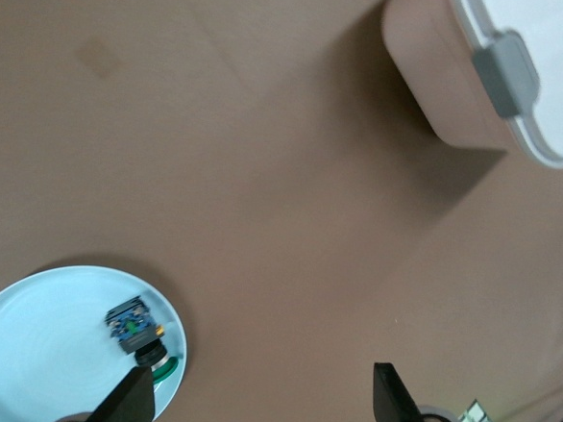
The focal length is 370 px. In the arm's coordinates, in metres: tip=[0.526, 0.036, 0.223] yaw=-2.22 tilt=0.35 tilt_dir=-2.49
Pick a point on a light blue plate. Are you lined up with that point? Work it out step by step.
Light blue plate: pixel (50, 359)
Going straight down, the gripper lands at: (203, 255)
Offset right in the image ~ -0.146 m
Offset up in the image ~ -0.084 m
Image right, in the arm's axes = (cos(yaw), sin(yaw)) = (cos(-2.22), sin(-2.22)) = (-0.605, -0.797)
Image up, in the arm's axes = (-sin(yaw), cos(yaw)) = (0.797, -0.605)
Move = offset right * image right + offset up * image up = -0.146 * (-0.605, -0.797) + (-0.084) * (0.797, -0.605) = (0.021, 0.167) m
Goal = tip + move = (0.526, 0.036) + (0.021, 0.167) = (0.547, 0.203) m
Distance to move = sqrt(0.021**2 + 0.167**2) = 0.168 m
Lined up (within 0.02 m)? 0.168 >= 0.02, so no
